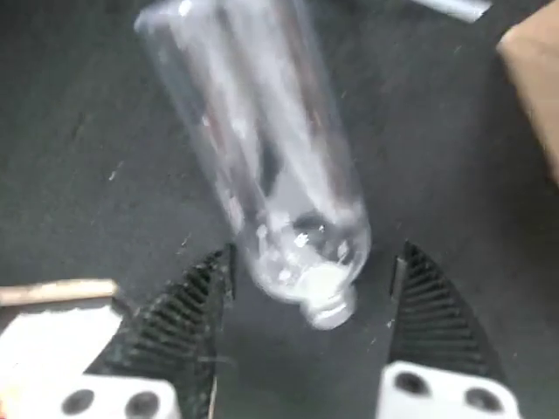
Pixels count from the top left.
Find the difference in distance from the camera, pixel (358,393) versus pixel (62,140). Tell me briefly.
Answer:
With pixel (62,140) set to zero depth, pixel (358,393) sits at 52 mm.
From the camera, how far is pixel (127,96)? Tell me briefly.
Answer:
The camera sees pixel (127,96) at a depth of 130 mm.
Is it more than 90 mm from the camera to pixel (100,126)? Reply YES or NO.
Answer:
YES
